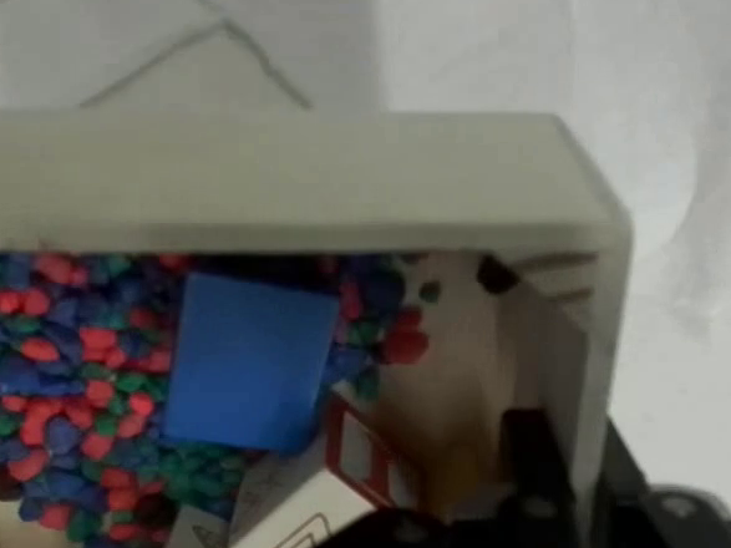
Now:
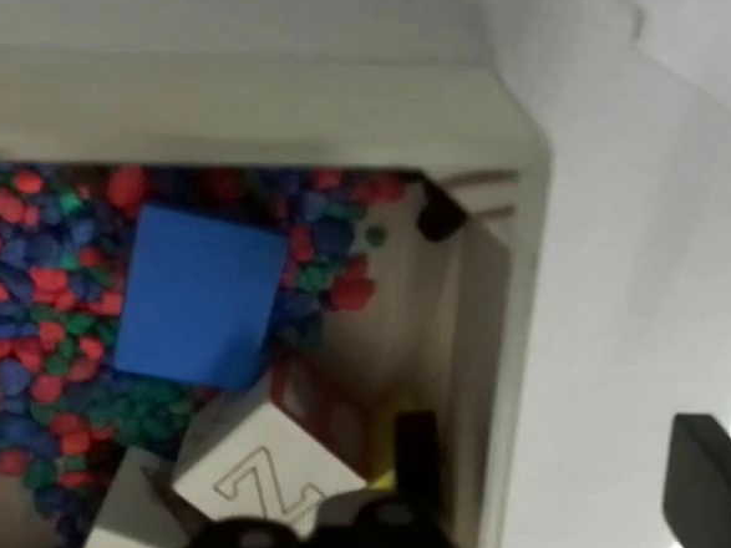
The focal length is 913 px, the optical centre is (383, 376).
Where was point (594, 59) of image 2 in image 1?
hidden
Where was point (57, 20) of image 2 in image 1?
hidden
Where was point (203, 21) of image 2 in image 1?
hidden
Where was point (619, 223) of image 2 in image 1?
hidden
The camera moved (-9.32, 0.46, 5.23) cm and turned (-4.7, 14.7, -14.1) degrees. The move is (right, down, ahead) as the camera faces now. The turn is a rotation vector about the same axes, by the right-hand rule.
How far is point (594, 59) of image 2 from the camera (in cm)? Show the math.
In image 1: hidden, so can't triangulate
Depth ≈ 18.9 cm
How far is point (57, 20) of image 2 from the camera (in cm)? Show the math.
In image 1: hidden, so can't triangulate
Depth ≈ 18.3 cm
